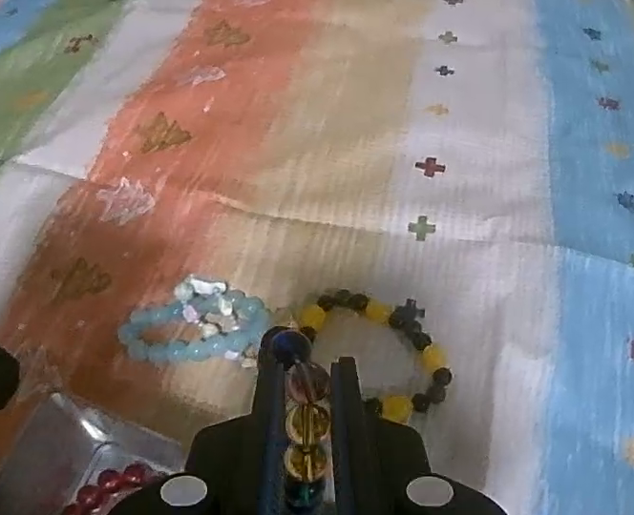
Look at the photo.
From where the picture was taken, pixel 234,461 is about 3.6 in away.
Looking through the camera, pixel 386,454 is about 3.7 in away.
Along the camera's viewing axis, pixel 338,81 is 17.4 in out.
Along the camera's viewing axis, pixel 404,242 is 13.6 in out.
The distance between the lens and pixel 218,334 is 12.2 in.
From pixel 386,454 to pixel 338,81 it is 15.2 in.
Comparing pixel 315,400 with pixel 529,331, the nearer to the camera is pixel 315,400.
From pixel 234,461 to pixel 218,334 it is 8.8 in.
